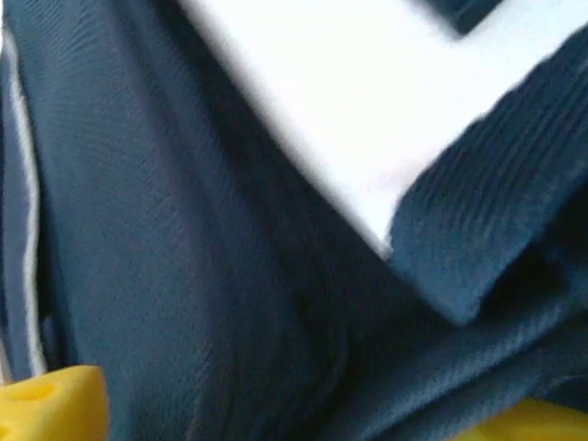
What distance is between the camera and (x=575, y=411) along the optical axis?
7.8cm

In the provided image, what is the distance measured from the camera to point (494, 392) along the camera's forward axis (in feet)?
0.223

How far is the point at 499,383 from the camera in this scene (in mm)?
68

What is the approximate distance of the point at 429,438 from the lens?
0.073 meters
